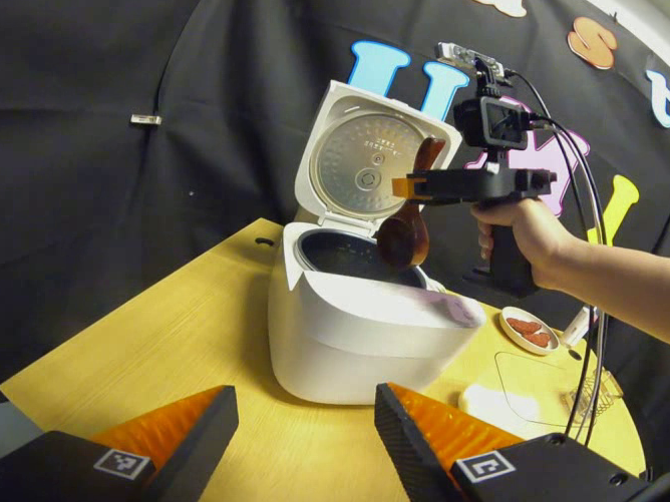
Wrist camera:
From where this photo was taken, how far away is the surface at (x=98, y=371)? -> 27.1 cm, roughly.
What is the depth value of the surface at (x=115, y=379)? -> I'd estimate 27.5 cm.
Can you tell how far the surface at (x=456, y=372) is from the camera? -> About 51.9 cm from the camera.
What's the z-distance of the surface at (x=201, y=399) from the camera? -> 12.5 cm from the camera.
